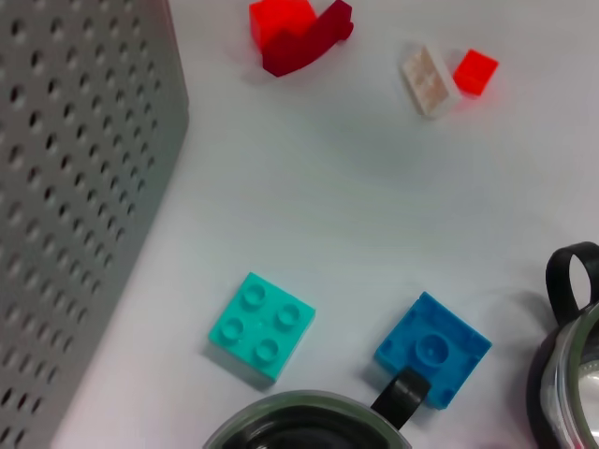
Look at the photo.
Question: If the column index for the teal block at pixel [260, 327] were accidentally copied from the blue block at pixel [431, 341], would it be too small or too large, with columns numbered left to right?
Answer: Too large.

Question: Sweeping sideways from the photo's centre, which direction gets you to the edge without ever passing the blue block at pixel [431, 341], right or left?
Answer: Left.

